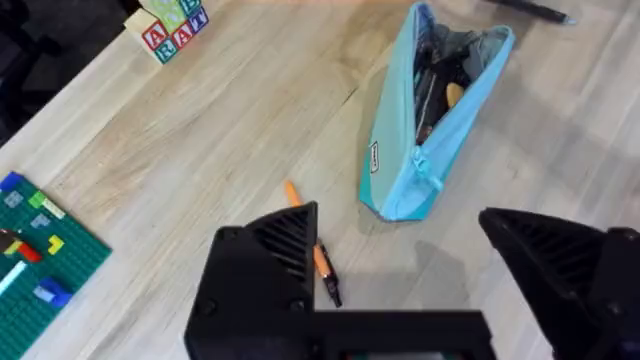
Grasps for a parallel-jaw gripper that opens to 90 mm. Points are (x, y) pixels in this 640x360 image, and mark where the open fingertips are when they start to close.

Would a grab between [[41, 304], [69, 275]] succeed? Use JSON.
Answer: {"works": true}

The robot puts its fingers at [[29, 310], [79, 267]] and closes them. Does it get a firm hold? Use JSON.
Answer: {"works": true}

